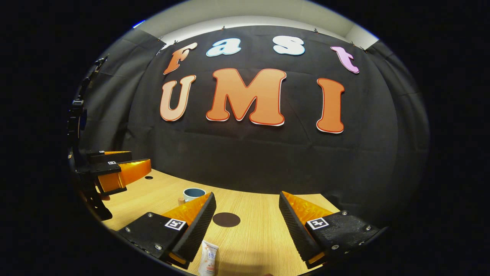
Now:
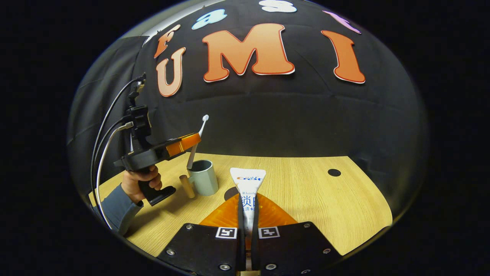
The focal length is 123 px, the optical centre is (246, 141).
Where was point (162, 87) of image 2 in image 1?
[164, 109]
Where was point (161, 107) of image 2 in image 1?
[157, 128]
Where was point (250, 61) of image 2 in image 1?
[250, 108]
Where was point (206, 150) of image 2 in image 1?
[194, 179]
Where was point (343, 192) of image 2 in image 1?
hidden
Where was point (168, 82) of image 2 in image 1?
[171, 107]
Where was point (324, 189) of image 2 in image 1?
hidden
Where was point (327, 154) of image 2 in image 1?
[301, 192]
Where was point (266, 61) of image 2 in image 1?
[262, 111]
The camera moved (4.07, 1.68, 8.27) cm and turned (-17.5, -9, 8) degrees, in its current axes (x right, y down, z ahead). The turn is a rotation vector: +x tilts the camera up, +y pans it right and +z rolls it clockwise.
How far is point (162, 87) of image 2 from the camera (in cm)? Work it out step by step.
In image 1: (164, 109)
Lens distortion: too large to triangulate
Estimated depth ≈ 52.9 cm
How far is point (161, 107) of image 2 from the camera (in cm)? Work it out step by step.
In image 1: (157, 128)
Lens distortion: too large to triangulate
Estimated depth ≈ 58.4 cm
